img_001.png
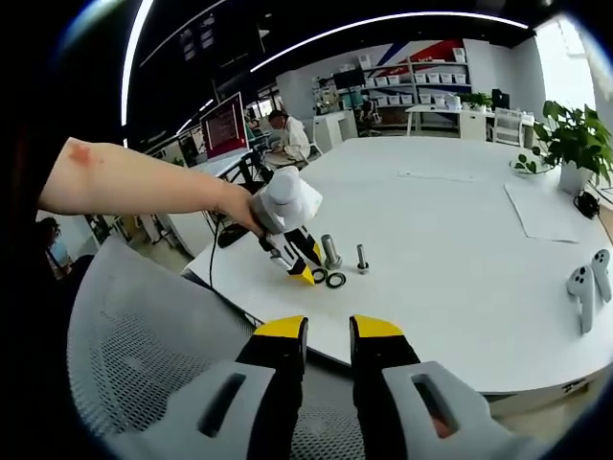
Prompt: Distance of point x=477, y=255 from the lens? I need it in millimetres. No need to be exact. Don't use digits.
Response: two hundred ninety-two millimetres

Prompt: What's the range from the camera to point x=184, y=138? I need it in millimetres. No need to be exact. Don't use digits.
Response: four thousand two hundred twelve millimetres

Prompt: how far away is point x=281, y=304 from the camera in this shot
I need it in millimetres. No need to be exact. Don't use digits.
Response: three hundred thirty-four millimetres

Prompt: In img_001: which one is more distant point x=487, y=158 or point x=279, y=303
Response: point x=487, y=158

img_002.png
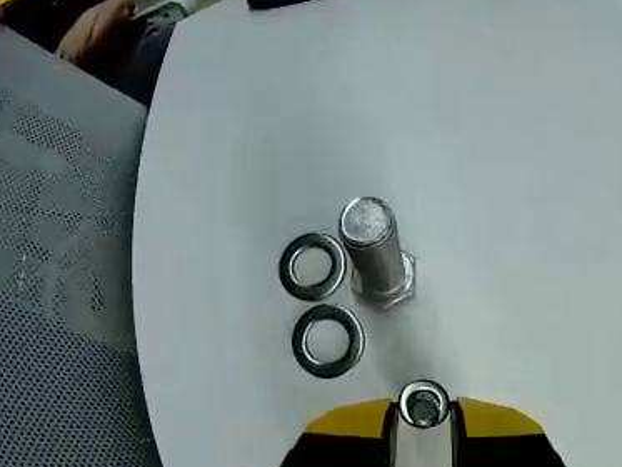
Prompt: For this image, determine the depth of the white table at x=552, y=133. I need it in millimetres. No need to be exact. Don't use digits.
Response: one hundred seventy-four millimetres

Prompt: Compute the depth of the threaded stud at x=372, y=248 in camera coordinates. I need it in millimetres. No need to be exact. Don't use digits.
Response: one hundred eight millimetres

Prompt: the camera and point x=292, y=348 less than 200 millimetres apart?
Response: yes

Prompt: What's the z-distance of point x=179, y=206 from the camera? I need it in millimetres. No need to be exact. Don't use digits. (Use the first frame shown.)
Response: two hundred twenty millimetres

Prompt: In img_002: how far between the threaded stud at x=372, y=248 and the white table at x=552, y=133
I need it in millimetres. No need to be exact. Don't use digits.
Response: one hundred fifty-eight millimetres

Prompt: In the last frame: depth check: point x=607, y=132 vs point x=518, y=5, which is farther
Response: point x=518, y=5

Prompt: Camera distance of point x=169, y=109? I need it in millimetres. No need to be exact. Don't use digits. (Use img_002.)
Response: two hundred ninety-two millimetres

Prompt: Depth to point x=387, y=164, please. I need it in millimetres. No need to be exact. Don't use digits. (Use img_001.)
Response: seven hundred thirty-four millimetres

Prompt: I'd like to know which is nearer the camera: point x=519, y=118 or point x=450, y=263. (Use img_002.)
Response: point x=450, y=263

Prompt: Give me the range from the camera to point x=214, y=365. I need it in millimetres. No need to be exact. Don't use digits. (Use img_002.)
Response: one hundred seventy-five millimetres

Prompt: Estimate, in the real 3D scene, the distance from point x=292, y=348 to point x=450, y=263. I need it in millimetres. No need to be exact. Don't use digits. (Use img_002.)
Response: eighty-eight millimetres

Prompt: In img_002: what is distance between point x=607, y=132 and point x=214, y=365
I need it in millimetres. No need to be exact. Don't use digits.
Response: two hundred eighty millimetres

